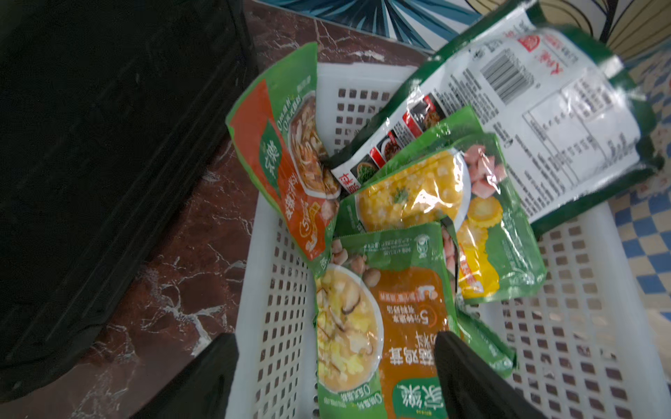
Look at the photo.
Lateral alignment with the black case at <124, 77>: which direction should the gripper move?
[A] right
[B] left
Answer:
B
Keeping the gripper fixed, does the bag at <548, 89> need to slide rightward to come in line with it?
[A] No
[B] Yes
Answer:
A
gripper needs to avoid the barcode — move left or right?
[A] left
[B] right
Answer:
A
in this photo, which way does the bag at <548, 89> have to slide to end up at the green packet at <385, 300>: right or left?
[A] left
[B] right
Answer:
A
